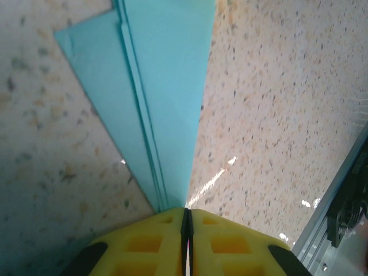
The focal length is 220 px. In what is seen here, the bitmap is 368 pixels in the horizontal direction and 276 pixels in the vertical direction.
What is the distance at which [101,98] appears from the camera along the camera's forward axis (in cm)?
6.4

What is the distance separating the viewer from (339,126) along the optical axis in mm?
225

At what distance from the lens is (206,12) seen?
0.273 ft

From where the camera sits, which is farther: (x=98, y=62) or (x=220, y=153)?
(x=220, y=153)

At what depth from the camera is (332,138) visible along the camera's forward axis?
0.218 m

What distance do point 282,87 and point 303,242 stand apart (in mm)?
165

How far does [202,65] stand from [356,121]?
272 mm

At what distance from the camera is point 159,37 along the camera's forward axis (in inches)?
2.82

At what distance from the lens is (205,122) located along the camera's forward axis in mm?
95

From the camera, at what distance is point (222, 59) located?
0.094 m

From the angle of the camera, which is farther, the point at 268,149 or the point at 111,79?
the point at 268,149

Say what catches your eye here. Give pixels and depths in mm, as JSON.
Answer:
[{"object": "folded blue paper", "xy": [167, 86], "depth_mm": 77}]

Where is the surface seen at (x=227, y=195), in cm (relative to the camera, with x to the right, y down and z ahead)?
(2.3, 3.0, 11.6)

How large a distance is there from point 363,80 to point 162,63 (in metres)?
0.286

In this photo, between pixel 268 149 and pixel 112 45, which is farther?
pixel 268 149

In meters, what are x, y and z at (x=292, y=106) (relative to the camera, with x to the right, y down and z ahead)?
(0.071, -0.020, 0.146)

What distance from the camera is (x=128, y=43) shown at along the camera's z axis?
6.5 centimetres

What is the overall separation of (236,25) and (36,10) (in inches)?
2.96
